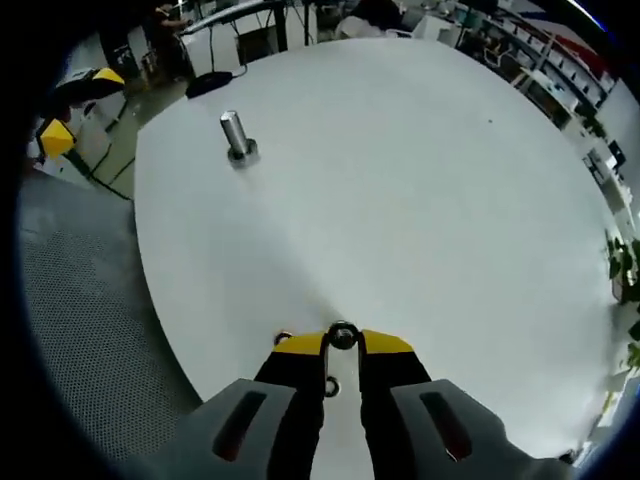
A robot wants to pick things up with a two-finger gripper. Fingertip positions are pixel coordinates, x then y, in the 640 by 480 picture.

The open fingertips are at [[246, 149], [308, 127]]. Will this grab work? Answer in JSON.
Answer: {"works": false, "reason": "misses"}

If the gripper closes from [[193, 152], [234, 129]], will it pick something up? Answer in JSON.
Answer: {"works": false, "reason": "finger_hits_object"}

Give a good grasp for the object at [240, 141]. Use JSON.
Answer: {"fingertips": [[214, 150], [259, 127]]}

